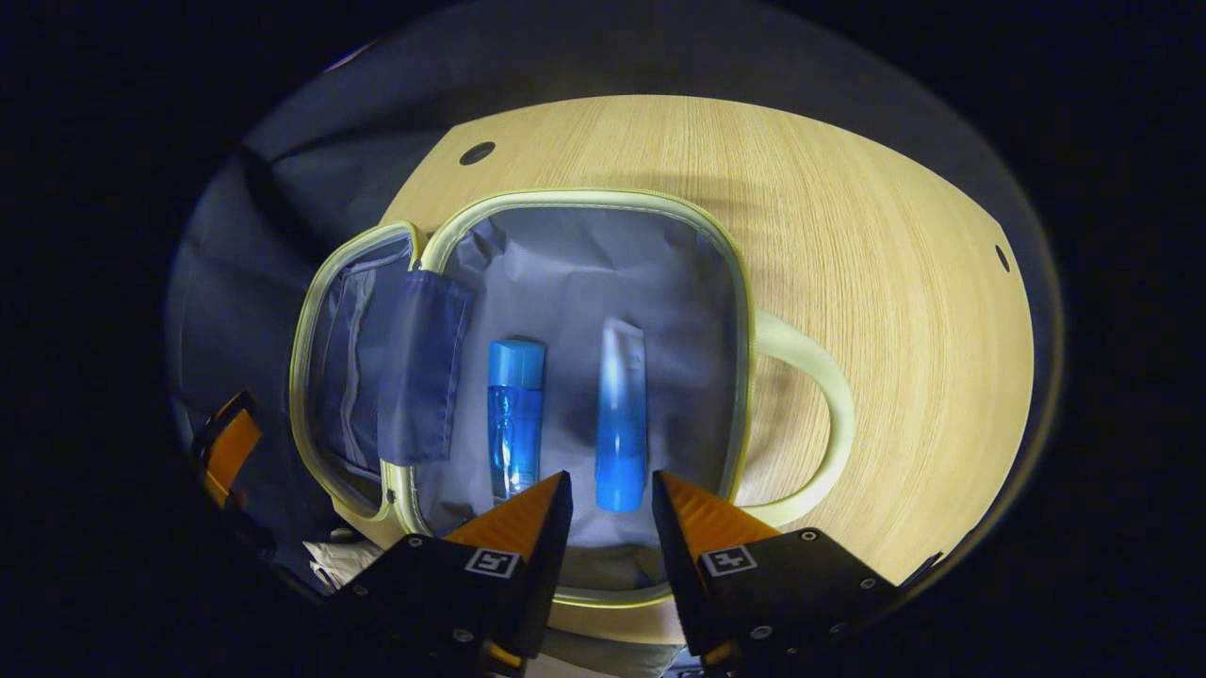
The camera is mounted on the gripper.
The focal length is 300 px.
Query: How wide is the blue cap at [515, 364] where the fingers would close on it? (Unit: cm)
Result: Approx. 3.8 centimeters.
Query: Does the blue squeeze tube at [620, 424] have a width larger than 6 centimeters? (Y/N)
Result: N.
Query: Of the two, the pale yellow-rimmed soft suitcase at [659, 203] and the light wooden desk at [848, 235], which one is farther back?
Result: The light wooden desk.
